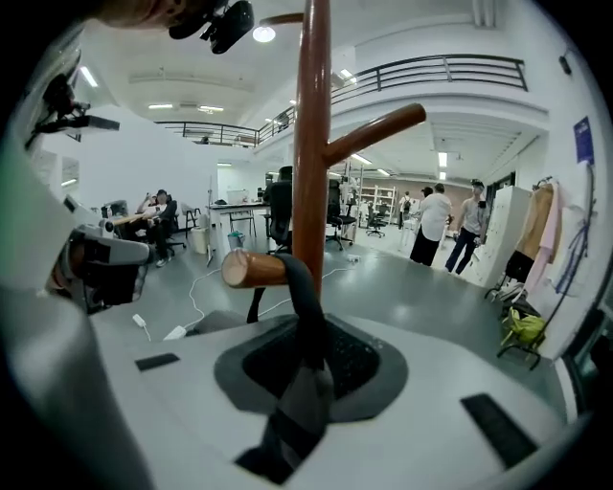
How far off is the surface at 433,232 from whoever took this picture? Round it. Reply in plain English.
About 1.8 m.
